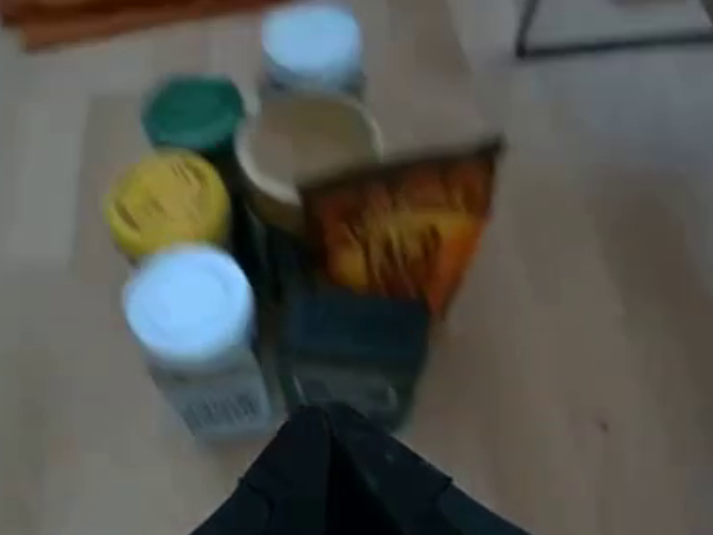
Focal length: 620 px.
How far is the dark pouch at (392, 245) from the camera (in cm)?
26.1
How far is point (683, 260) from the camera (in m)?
0.334
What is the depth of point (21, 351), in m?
0.341
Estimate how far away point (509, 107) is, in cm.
39.5
